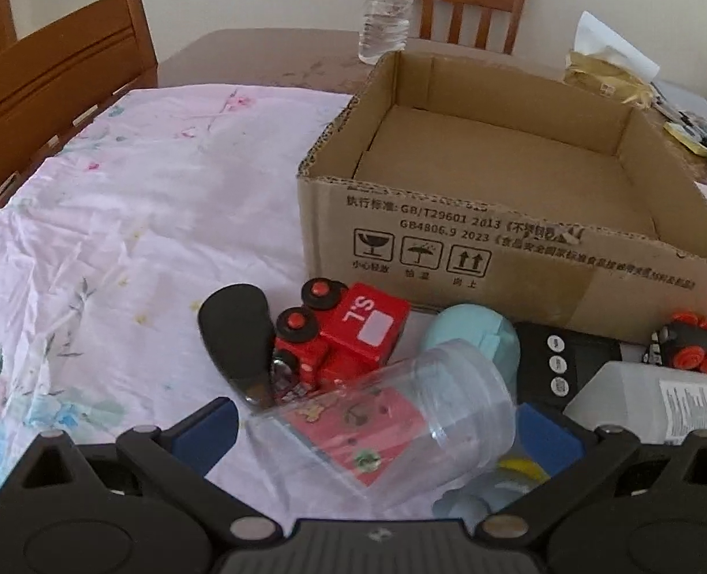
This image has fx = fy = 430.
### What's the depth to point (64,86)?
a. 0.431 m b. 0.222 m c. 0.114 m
a. 0.431 m

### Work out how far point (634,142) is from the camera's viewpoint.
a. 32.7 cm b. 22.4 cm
a. 32.7 cm

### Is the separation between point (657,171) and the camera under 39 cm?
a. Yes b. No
a. Yes

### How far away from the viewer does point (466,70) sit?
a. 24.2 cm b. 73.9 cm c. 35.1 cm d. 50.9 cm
c. 35.1 cm

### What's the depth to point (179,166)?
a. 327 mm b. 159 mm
a. 327 mm

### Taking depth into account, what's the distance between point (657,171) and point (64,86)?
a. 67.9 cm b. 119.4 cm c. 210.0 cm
a. 67.9 cm

